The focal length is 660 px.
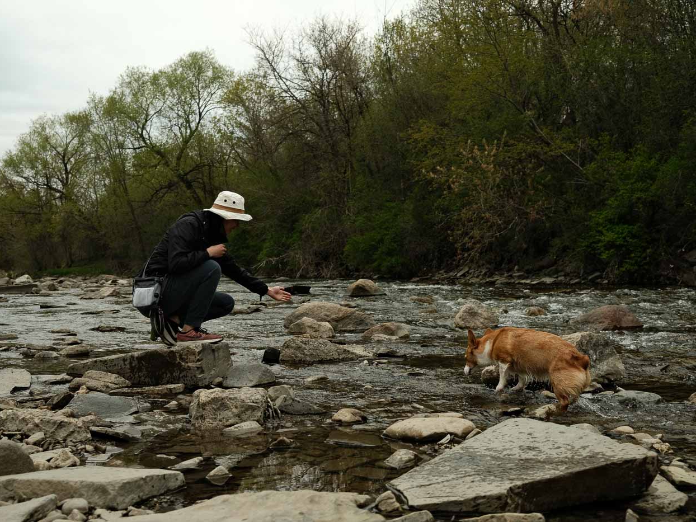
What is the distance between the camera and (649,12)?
23415 millimetres

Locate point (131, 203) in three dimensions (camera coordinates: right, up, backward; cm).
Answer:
(-1815, 482, -5475)

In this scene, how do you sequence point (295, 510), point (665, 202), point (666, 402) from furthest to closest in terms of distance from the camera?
point (665, 202), point (666, 402), point (295, 510)

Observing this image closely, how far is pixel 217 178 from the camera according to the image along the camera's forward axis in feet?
167

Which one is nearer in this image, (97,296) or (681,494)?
(681,494)

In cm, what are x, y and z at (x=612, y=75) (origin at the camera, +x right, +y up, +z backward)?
(1013, 710, -2516)

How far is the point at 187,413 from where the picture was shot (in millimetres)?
5442

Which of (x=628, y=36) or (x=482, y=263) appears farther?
(x=482, y=263)

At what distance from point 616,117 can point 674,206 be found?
4.78 metres

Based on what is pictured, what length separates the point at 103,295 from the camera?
22644mm

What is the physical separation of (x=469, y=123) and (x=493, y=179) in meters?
4.36

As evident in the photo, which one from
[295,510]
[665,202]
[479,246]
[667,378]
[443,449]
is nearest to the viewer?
[295,510]

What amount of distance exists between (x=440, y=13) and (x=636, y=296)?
22224 millimetres

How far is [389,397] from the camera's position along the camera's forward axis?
6076 mm

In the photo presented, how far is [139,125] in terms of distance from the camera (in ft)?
168

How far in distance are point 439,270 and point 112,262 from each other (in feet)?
121

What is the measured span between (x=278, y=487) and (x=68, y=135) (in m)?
61.0

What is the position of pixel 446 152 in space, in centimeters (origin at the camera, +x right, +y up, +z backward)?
(453, 498, -3009)

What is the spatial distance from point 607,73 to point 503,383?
22.5 metres

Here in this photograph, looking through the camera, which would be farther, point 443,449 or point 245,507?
point 443,449

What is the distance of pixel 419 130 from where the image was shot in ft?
108

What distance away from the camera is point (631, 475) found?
11.0 feet

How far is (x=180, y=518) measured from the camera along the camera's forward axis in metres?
2.88
